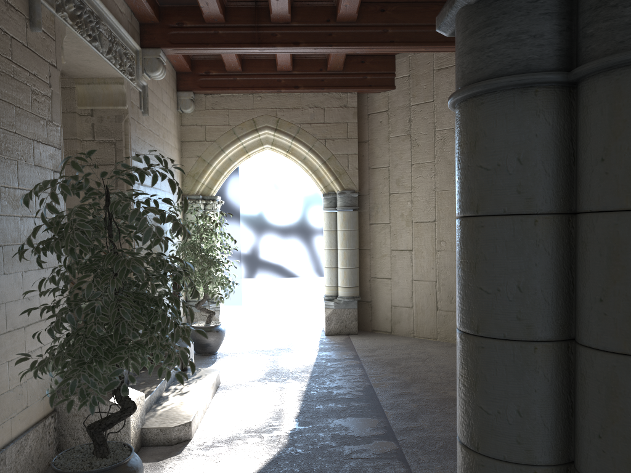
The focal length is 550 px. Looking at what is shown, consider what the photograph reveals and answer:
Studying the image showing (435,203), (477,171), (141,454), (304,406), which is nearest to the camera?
(477,171)

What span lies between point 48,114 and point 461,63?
2680mm

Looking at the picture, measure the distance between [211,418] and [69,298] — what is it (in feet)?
5.80

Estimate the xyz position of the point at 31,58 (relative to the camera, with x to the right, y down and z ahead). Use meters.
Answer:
(-1.48, -1.06, 2.85)

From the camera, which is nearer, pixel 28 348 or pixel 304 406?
pixel 28 348

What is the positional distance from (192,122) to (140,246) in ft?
7.65

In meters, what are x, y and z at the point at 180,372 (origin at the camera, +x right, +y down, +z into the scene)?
(-0.59, 0.48, 2.38)

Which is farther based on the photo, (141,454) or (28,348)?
(141,454)

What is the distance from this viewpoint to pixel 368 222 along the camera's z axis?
268 inches

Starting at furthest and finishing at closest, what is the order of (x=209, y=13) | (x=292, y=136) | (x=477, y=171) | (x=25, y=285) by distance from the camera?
(x=292, y=136) → (x=209, y=13) → (x=25, y=285) → (x=477, y=171)

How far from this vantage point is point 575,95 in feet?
3.23

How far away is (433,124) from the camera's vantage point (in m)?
6.13

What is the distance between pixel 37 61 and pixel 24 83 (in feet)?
0.73

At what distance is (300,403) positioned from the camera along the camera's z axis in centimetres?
404

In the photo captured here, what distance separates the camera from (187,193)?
258 inches

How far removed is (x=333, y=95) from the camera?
258 inches

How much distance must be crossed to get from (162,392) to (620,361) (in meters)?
3.53

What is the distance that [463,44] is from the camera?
1.06m

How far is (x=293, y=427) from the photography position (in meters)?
3.54

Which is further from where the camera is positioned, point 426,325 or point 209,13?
point 426,325

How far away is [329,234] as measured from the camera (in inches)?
267

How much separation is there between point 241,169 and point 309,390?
16.0 ft

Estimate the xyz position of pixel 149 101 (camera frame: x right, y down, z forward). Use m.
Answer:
(-1.57, -1.52, 5.16)
